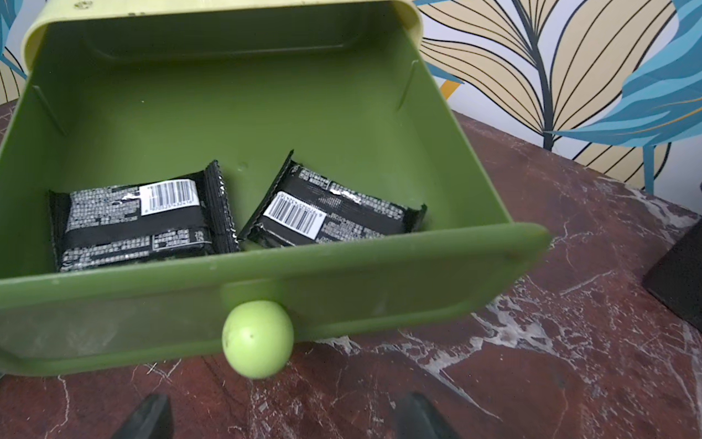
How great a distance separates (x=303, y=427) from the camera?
0.26 m

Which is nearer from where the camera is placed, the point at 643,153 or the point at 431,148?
the point at 431,148

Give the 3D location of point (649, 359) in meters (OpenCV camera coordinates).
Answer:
(0.227, 0.101, 0.347)

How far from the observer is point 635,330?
363mm

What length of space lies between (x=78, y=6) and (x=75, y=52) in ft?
0.20

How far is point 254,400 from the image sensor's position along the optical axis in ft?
0.88

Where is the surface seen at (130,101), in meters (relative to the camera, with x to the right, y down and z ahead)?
(-0.138, -0.069, 0.209)

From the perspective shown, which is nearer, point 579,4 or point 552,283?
point 552,283

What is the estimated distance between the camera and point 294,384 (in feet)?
0.92

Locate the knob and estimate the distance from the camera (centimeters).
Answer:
(258, 339), 11.3 centimeters

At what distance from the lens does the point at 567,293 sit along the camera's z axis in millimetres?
378

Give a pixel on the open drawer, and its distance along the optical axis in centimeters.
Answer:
[393,274], 12.5 centimeters

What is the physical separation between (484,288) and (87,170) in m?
0.20

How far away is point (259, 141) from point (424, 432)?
0.17 metres

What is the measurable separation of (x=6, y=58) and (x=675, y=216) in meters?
0.89

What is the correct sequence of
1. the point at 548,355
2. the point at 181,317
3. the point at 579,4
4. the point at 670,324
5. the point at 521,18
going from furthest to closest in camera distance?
the point at 521,18
the point at 579,4
the point at 670,324
the point at 548,355
the point at 181,317

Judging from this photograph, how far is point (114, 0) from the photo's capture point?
15.3cm

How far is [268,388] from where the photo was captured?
0.27m

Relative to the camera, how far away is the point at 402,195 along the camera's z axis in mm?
204
